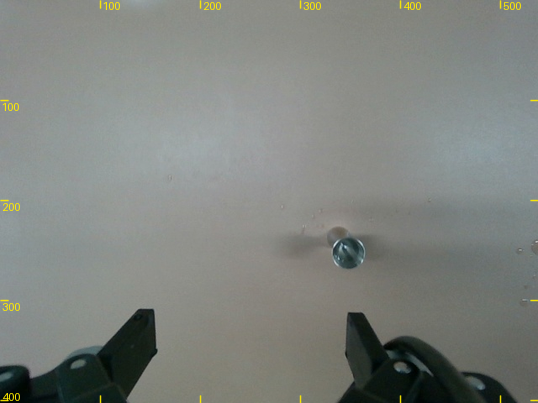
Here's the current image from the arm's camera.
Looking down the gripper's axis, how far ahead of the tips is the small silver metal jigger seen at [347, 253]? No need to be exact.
roughly 0.31 m
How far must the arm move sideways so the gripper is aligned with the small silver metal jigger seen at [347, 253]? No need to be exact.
0.12 m right
